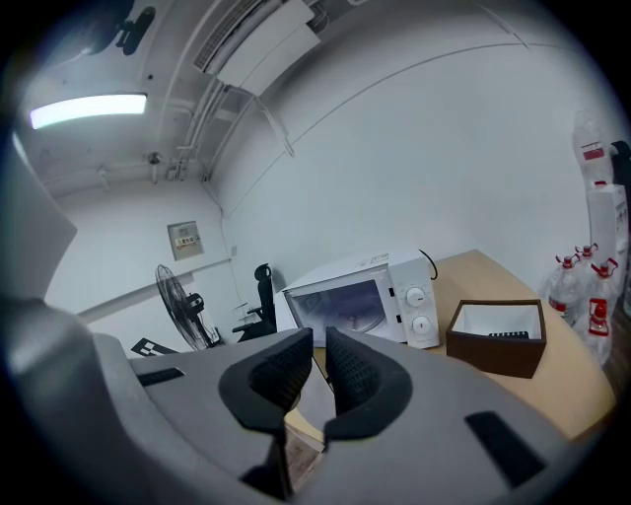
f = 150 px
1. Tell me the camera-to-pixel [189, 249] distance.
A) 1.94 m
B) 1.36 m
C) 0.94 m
A)
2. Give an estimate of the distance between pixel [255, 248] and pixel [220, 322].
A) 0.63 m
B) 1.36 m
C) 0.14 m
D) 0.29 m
B)
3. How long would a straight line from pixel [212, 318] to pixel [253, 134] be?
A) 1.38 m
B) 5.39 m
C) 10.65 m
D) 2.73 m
D)
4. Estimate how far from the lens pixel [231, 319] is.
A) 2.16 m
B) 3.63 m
A)
